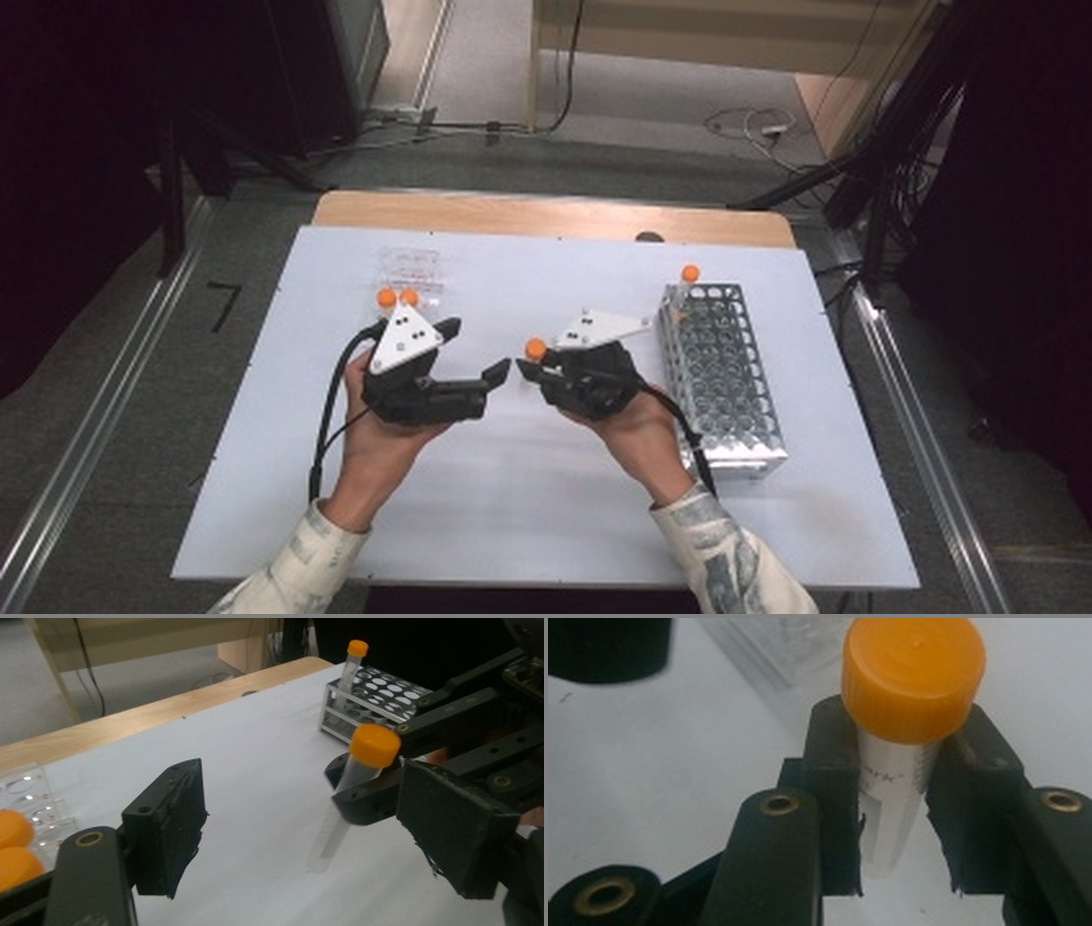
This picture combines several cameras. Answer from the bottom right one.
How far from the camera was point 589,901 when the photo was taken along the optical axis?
6.1cm

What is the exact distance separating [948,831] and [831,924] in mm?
126

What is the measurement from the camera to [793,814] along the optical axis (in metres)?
0.07

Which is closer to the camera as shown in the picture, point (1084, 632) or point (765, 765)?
point (765, 765)

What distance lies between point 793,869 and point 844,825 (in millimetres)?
19

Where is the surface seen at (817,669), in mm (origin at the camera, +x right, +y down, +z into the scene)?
(-1, -62, 276)

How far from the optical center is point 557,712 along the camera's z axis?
27.4 centimetres

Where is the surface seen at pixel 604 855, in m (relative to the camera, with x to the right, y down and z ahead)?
(-0.099, 0.038, 0.225)

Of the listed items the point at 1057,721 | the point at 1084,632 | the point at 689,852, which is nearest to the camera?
the point at 689,852

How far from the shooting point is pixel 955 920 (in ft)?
0.64

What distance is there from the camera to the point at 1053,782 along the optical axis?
223 mm

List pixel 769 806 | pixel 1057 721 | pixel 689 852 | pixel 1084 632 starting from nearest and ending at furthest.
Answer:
pixel 769 806 < pixel 689 852 < pixel 1057 721 < pixel 1084 632

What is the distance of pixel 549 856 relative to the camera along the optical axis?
8.97 inches

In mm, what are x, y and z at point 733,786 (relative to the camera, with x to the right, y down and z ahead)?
(-43, 7, 239)

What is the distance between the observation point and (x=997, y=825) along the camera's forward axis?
7.7 centimetres

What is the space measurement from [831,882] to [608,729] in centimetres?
22.4

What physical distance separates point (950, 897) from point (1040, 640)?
177mm

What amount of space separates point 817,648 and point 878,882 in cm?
14.3

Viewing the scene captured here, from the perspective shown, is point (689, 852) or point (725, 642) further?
point (725, 642)

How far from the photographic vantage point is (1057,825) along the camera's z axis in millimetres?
66

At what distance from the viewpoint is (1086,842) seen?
62 mm

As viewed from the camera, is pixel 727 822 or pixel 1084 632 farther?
pixel 1084 632
